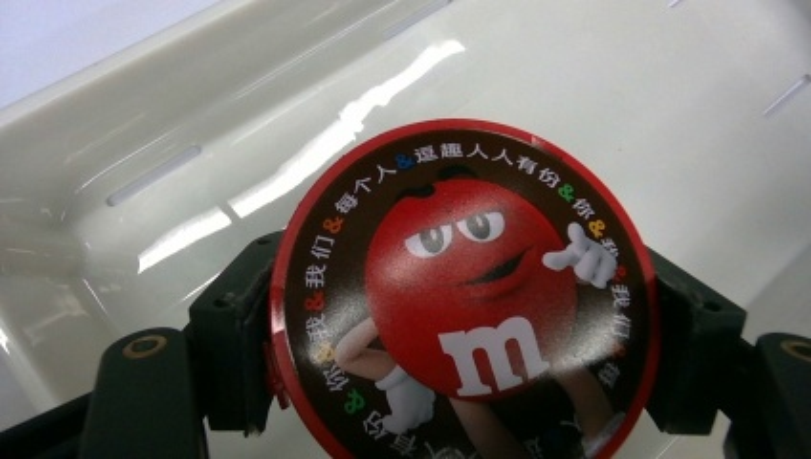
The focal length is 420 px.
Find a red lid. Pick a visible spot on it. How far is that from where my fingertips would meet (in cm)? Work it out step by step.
Where the fingertips would meet: pixel (440, 257), depth ≈ 11.4 cm
Red lid: pixel (463, 287), depth ≈ 6.7 cm
Forward = object depth − fingertip depth = 6.7 − 11.4 = -4.7 cm
Right of the fingertips ≈ 0.0 cm
Down from the fingertips ≈ 0.2 cm
Distance = √(forward² + right² + down²) = √((-4.7)² + 0.0² + 0.2²) = 4.7 cm
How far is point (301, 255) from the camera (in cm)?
6.5
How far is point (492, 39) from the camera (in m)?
0.173
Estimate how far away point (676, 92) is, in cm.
17.9
